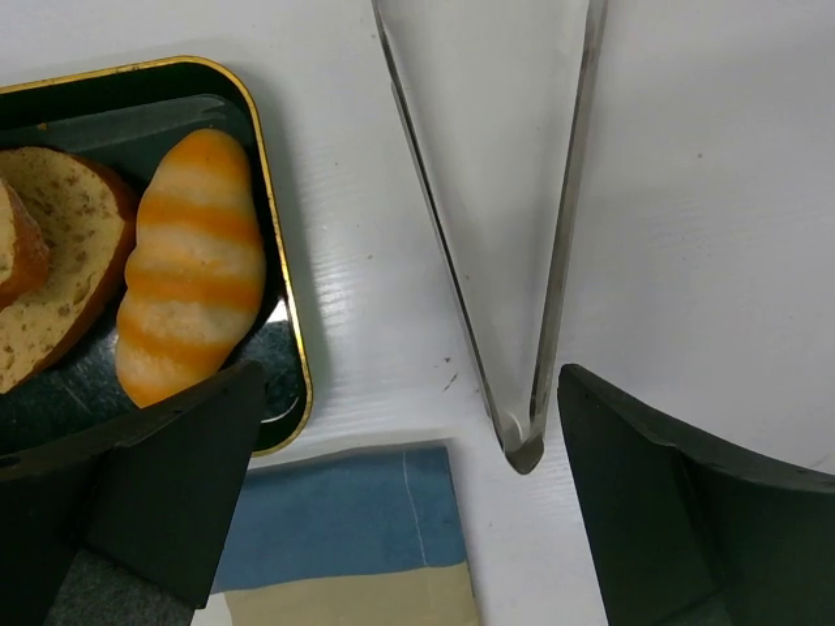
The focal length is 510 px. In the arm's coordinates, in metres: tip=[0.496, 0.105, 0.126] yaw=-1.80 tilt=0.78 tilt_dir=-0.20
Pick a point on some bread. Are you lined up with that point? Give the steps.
Bread: at (82, 208)
Going straight down, the gripper lands at: (423, 327)
Gap right in the picture ~ -0.147 m
Gap up in the picture ~ 0.055 m
Picture right, in the arm's axes = (cos(yaw), sin(yaw)) = (cos(-1.80), sin(-1.80)) = (-0.227, -0.974)
Picture up, in the arm's axes = (-sin(yaw), cos(yaw)) = (0.974, -0.227)
Move = gap right * picture right + gap up * picture up = -0.147 * (-0.227, -0.974) + 0.055 * (0.974, -0.227) = (0.087, 0.131) m
Target = tip + move = (0.496, 0.105) + (0.087, 0.131) = (0.583, 0.236) m
Length of the move = sqrt(0.087**2 + 0.131**2) = 0.157 m
Lined up (within 0.02 m)? 0.157 >= 0.02, so no
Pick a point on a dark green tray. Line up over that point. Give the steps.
Dark green tray: at (120, 116)
Going straight down, the gripper lands at: (423, 327)
Gap right in the picture ~ -0.143 m
Gap up in the picture ~ 0.100 m
Picture right, in the arm's axes = (cos(yaw), sin(yaw)) = (cos(-1.80), sin(-1.80)) = (-0.227, -0.974)
Picture up, in the arm's axes = (-sin(yaw), cos(yaw)) = (0.974, -0.227)
Move = gap right * picture right + gap up * picture up = -0.143 * (-0.227, -0.974) + 0.100 * (0.974, -0.227) = (0.130, 0.117) m
Target = tip + move = (0.496, 0.105) + (0.130, 0.117) = (0.626, 0.222) m
Length of the move = sqrt(0.130**2 + 0.117**2) = 0.175 m
Lined up already (within 0.02 m)? 0.175 >= 0.02, so no
